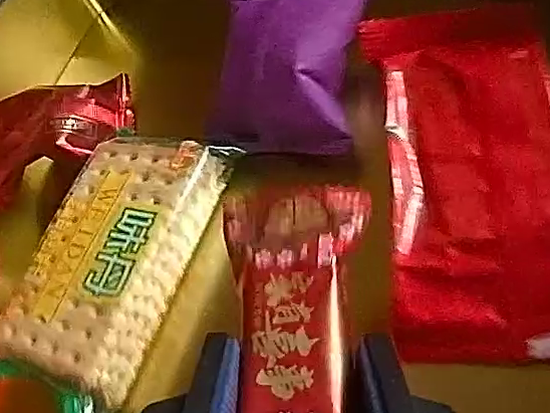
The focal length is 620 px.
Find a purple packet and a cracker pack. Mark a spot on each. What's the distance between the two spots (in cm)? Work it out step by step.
Purple packet: pixel (288, 68), depth ≈ 19.5 cm
Cracker pack: pixel (107, 269), depth ≈ 18.2 cm
Difference in the image plane ≈ 8.4 cm
Depth difference = 19.5 − 18.2 = 1.3 cm
Straight-line distance = √(difference in the image plane² + depth difference²) = √(8.4² + 1.3²) = 8.5 cm
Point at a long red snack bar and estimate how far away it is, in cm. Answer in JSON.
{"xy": [293, 340], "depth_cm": 11.6}
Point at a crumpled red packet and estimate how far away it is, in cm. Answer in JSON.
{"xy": [42, 134], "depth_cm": 22.3}
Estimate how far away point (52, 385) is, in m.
0.172
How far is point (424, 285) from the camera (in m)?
0.160
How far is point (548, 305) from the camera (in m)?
0.149
